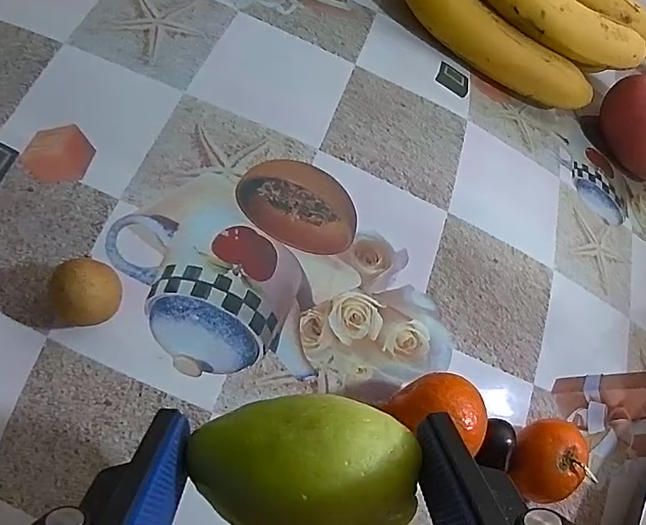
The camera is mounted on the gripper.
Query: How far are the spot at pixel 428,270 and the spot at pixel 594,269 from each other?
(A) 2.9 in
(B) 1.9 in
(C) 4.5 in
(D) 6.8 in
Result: (C)
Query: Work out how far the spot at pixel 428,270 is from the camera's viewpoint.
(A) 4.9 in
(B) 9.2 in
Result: (B)
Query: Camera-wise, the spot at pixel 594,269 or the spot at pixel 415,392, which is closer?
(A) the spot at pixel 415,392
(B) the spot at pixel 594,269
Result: (A)
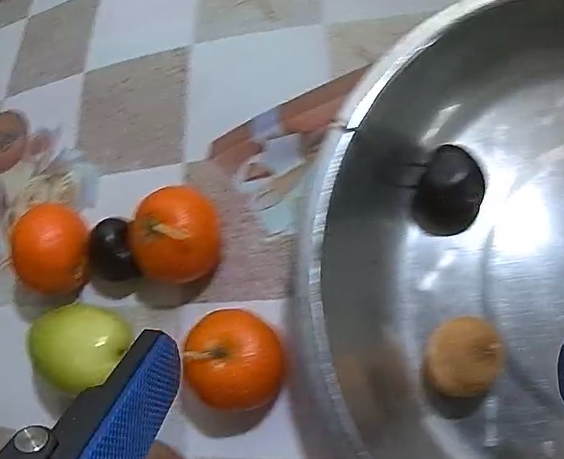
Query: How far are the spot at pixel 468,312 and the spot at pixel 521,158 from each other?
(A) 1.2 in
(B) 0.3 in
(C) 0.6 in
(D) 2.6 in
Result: (D)
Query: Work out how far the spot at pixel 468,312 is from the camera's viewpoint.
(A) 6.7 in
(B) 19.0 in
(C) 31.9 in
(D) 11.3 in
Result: (A)
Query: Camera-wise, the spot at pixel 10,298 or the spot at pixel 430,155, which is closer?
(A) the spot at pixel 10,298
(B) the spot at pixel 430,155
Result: (B)
